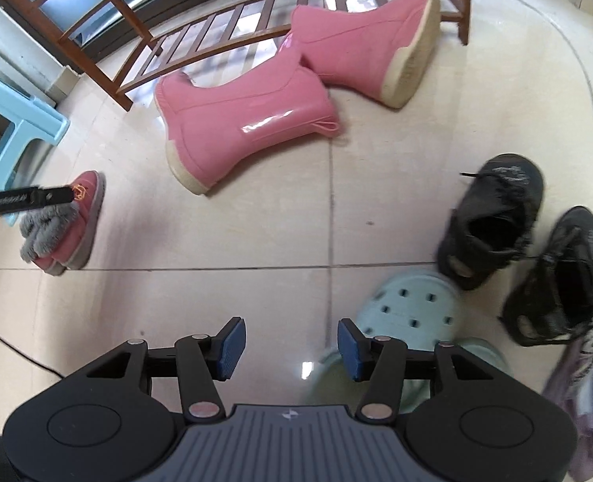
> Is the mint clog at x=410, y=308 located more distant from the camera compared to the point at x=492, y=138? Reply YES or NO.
NO
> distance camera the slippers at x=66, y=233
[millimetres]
approximately 366 millimetres
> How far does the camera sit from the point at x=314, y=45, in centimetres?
approximately 33.6 centimetres
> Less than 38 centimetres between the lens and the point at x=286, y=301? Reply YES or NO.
YES
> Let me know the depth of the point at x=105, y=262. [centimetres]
approximately 39.1 centimetres
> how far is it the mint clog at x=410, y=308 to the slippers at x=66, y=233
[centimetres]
approximately 48.8 centimetres
